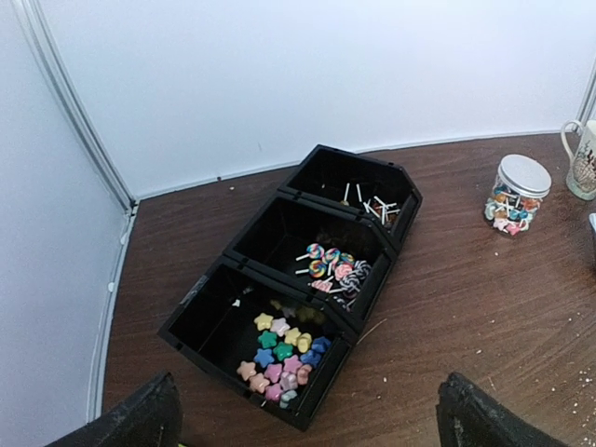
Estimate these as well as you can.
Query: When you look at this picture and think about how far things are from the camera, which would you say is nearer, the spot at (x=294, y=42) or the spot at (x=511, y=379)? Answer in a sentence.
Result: For the spot at (x=294, y=42) versus the spot at (x=511, y=379), closer to the camera is the spot at (x=511, y=379).
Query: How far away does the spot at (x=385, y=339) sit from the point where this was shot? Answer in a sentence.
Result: The distance from the camera to the spot at (x=385, y=339) is 0.352 metres.
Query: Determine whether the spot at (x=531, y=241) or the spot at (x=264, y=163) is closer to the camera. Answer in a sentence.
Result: In the depth comparison of the spot at (x=531, y=241) and the spot at (x=264, y=163), the closer one is the spot at (x=531, y=241).
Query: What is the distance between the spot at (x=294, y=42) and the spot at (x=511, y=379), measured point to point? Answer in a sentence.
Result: The 3D distance between the spot at (x=294, y=42) and the spot at (x=511, y=379) comes to 0.571 metres.
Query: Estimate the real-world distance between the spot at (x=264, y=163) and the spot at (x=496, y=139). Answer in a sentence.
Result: The spot at (x=264, y=163) and the spot at (x=496, y=139) sit about 0.519 metres from each other.
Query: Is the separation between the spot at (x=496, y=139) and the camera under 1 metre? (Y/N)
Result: Y
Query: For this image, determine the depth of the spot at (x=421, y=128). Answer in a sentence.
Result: Looking through the camera, the spot at (x=421, y=128) is about 0.597 metres away.
